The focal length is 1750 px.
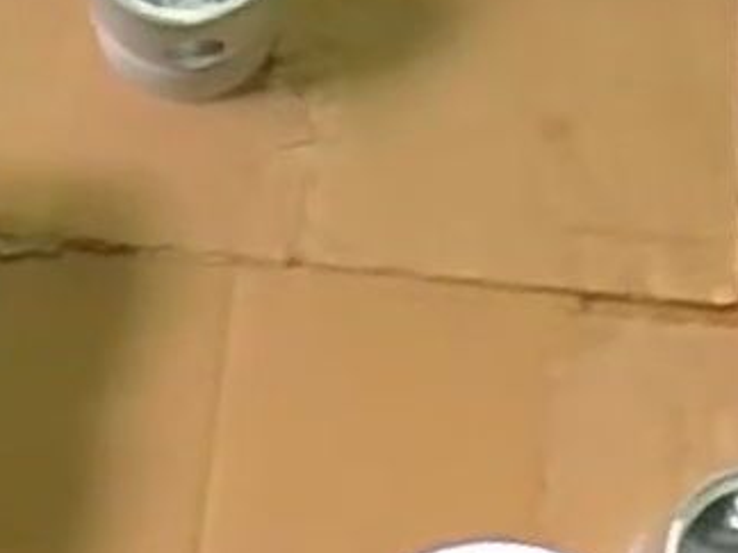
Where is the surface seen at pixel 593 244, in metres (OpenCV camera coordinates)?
(0.098, -0.014, 0.781)

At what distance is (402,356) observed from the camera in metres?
0.765

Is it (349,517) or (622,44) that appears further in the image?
(622,44)

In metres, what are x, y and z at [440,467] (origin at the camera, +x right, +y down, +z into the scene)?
(0.030, 0.081, 0.755)

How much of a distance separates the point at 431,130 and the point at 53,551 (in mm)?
252

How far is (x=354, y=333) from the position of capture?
30.20 inches

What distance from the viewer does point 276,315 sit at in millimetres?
768

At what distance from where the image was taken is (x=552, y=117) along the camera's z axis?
0.809m

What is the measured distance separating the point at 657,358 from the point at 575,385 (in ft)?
0.125

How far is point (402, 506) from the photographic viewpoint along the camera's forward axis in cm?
75.0

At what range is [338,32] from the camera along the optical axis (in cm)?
81.2

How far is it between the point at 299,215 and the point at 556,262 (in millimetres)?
115

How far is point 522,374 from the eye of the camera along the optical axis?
76.6 cm

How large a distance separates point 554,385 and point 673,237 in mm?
88

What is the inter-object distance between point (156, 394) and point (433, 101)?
18.6 centimetres

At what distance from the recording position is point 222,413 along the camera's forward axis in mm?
755

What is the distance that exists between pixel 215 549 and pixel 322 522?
0.153ft

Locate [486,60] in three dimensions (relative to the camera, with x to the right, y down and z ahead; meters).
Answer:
(0.054, -0.101, 0.817)

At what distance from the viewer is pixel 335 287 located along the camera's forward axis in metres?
0.772
